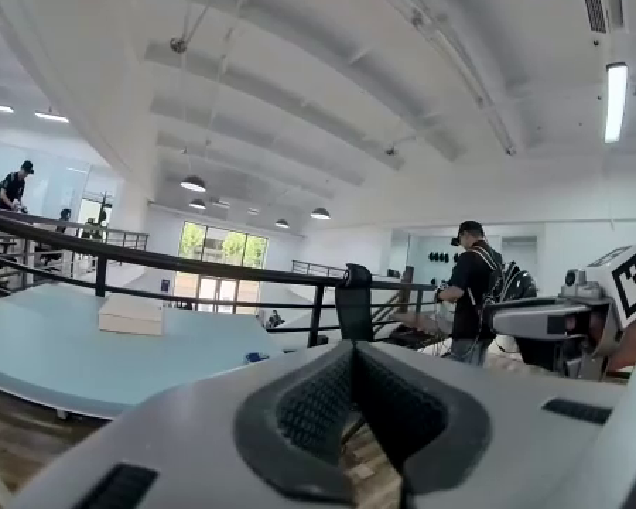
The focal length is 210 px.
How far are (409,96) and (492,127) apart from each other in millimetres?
1359

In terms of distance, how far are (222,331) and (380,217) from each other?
5032mm

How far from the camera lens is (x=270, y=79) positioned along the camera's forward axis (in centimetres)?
289.4

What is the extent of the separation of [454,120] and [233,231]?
22.662ft

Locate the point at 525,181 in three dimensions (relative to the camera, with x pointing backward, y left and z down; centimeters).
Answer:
(-252.8, -352.8, -123.0)

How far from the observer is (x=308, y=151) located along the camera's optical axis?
16.759ft

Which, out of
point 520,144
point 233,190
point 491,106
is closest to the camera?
point 491,106

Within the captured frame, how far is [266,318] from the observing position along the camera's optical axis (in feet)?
25.19

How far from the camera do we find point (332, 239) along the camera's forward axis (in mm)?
6699

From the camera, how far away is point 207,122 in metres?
4.06

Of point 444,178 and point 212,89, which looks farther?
point 444,178

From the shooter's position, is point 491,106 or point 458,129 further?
point 458,129

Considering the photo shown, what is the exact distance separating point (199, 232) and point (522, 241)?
9477mm

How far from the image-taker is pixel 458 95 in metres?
2.15

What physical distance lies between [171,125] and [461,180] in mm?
6712

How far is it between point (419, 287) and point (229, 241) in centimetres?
643.3

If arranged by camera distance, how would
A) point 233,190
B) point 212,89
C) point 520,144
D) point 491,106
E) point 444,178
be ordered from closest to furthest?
point 491,106 → point 520,144 → point 212,89 → point 444,178 → point 233,190

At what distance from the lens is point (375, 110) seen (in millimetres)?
3144

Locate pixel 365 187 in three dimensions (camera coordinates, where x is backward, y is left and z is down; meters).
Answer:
(-5.886, -1.349, -1.958)

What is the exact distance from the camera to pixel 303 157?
5125 millimetres

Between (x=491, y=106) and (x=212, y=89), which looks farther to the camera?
(x=212, y=89)

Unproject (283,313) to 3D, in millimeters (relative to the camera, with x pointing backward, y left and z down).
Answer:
(-7318, 1209, 2019)

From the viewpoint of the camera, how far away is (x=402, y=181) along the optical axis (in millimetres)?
4867
